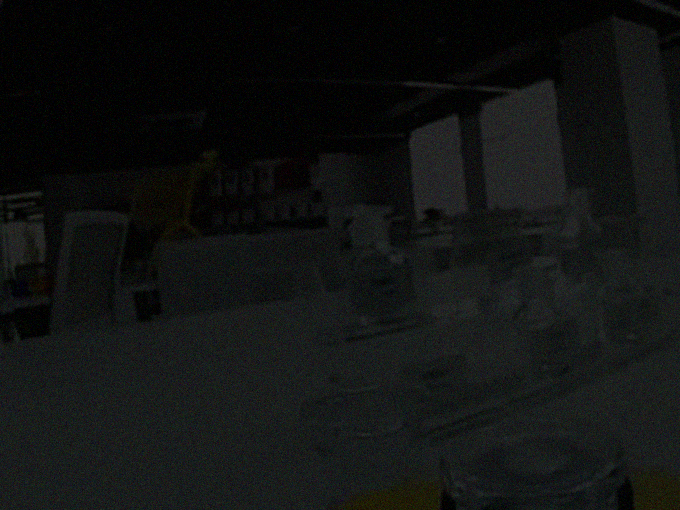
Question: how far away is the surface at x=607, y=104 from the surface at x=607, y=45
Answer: ~1.9 feet

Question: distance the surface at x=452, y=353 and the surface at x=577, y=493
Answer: ~0.9 feet

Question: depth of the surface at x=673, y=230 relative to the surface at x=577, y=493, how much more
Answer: ~13.1 feet

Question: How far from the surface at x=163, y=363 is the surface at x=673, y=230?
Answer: ~15.6 feet

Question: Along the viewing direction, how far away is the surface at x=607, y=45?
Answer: ~13.1 feet

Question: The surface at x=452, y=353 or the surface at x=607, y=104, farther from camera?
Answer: The surface at x=607, y=104

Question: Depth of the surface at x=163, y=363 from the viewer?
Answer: ~2.2 feet

